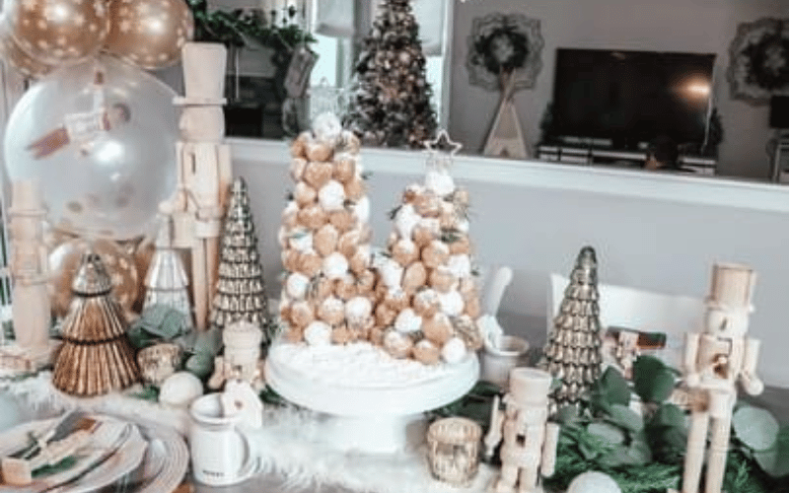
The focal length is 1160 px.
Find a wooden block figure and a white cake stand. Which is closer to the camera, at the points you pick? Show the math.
Wooden block figure: pixel (202, 171), depth: about 215.7 cm
White cake stand: pixel (366, 391), depth: about 183.6 cm
Comparison: 183.6 < 215.7
Closer: white cake stand
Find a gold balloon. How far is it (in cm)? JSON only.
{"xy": [110, 261], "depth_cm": 233.2}
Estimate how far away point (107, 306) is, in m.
2.065
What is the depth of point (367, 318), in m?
1.958
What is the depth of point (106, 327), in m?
2.058
